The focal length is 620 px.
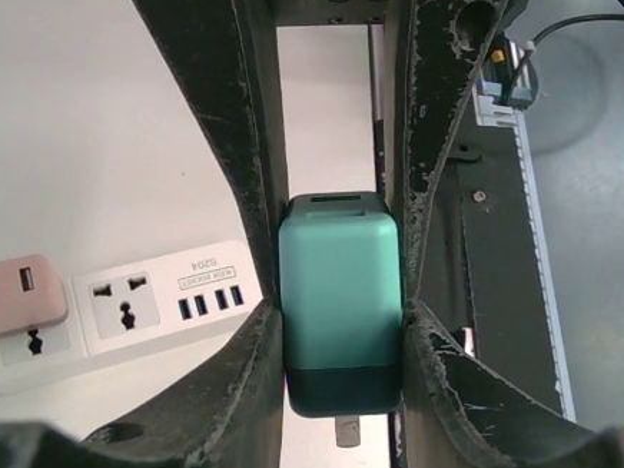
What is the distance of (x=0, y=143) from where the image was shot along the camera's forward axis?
1.374 ft

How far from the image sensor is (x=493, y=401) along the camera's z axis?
0.274ft

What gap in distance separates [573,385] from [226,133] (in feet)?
1.227

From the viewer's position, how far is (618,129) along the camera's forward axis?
52.8cm

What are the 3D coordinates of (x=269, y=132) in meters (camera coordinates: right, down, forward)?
(-0.009, -0.021, 0.130)

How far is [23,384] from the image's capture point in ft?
1.144

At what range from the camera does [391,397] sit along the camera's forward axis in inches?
5.34

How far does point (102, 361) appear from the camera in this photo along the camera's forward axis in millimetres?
358

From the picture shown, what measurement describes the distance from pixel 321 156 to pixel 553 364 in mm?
224

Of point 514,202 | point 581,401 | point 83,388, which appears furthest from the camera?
point 514,202

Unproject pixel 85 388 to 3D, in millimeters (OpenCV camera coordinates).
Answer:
(-131, 90, 364)

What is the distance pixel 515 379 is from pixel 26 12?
0.440 m

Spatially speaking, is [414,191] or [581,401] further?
[581,401]

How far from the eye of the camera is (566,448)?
0.066 m

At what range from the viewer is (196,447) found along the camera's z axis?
0.067 m

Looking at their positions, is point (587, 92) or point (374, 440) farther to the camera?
point (587, 92)

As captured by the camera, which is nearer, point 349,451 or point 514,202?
point 349,451

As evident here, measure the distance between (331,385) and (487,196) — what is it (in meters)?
0.362

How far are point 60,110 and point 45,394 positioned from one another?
0.194 m

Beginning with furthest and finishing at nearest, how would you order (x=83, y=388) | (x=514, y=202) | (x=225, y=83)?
1. (x=514, y=202)
2. (x=83, y=388)
3. (x=225, y=83)

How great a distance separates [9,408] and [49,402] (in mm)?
21

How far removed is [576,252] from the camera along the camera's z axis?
18.27 inches

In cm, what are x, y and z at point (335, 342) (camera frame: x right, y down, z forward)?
(0.5, 2.4, 13.4)
